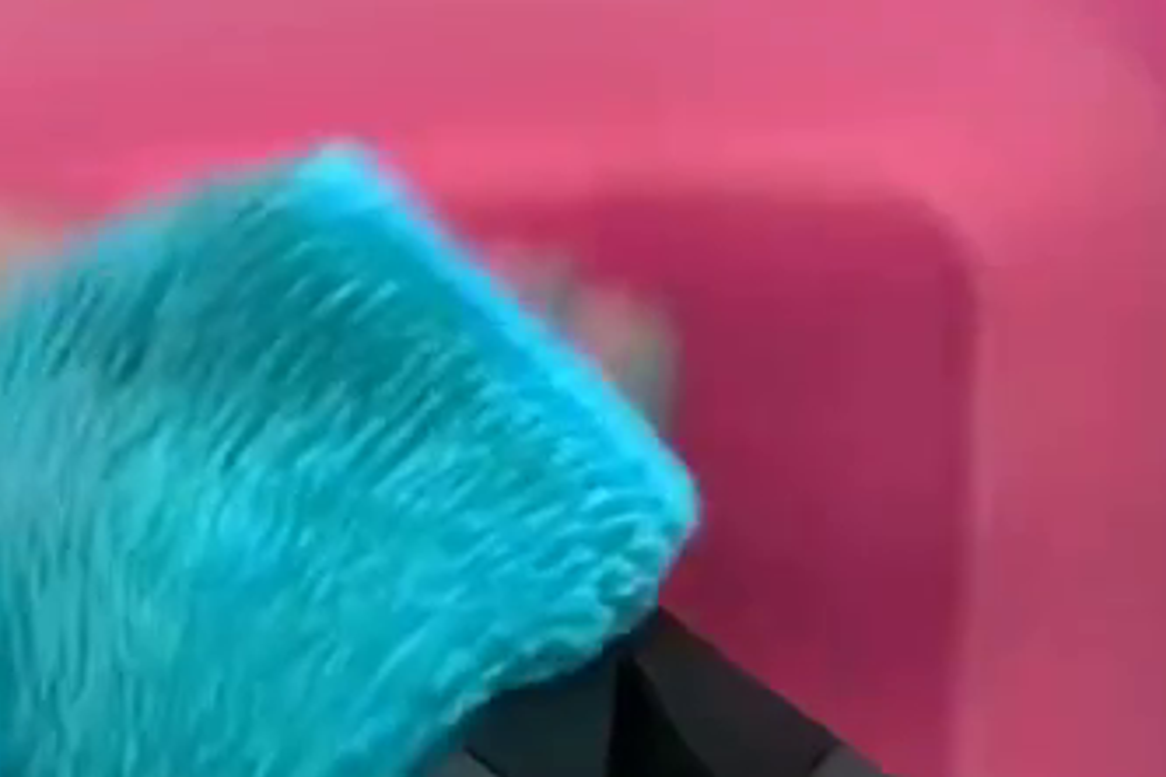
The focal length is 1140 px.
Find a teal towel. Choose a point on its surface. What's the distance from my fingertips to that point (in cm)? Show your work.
Where the fingertips would meet: pixel (612, 649), depth ≈ 10.9 cm
Teal towel: pixel (306, 505), depth ≈ 10.3 cm
Ahead = object depth - fingertip depth = 10.3 - 10.9 = -0.6 cm
Right of the fingertips ≈ -2.8 cm
Down from the fingertips ≈ -1.4 cm
Total distance = sqrt(ahead^2 + right^2 + down^2) = sqrt((-0.6)^2 + (-2.8)^2 + (-1.4)^2) = 3.2 cm
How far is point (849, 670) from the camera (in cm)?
15.0
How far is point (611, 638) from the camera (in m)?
0.093
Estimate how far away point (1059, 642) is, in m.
0.146
